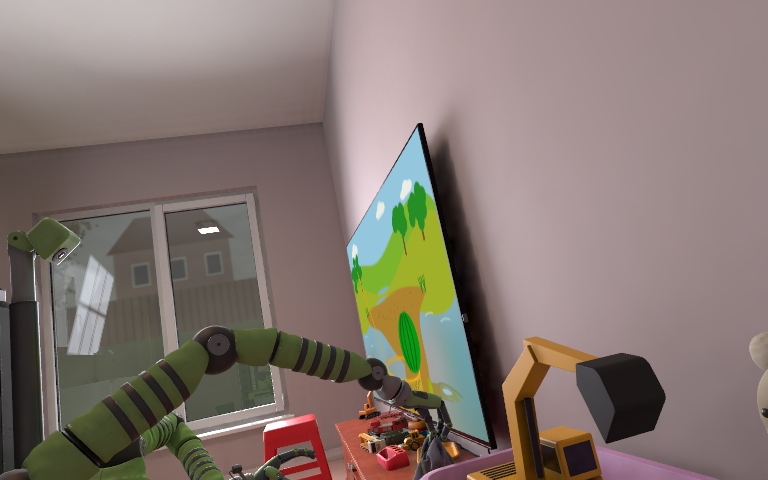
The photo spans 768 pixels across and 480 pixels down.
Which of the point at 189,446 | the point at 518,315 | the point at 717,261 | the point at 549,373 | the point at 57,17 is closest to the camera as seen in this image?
the point at 717,261

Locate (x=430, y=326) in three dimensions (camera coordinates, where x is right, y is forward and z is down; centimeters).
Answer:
(14.8, 150.9, 27.5)

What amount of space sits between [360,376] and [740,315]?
30.25 inches

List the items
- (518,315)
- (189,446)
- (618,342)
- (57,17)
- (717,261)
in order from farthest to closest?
1. (57,17)
2. (189,446)
3. (518,315)
4. (618,342)
5. (717,261)

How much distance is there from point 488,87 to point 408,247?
685mm

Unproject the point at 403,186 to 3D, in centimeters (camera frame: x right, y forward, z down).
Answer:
(6.5, 157.2, -17.7)

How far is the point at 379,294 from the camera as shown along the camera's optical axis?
2152 mm

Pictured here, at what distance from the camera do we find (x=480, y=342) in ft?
4.38

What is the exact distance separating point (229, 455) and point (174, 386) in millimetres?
2856

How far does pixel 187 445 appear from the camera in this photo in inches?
59.85

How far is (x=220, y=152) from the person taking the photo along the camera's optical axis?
3.89m

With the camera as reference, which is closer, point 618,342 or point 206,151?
point 618,342

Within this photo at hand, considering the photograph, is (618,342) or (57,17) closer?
(618,342)

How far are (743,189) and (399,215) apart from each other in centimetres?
119.6

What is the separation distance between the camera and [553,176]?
865 mm

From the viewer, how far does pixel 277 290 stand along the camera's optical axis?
3711mm

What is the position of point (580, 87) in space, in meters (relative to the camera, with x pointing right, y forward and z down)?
(0.313, 0.756, -0.243)

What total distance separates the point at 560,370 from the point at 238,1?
2522 millimetres

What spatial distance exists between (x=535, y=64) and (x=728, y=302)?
517mm

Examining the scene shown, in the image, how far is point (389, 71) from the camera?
181.7 cm

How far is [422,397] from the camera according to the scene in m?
1.17

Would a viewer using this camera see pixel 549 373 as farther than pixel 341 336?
No

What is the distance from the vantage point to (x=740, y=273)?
0.54 meters
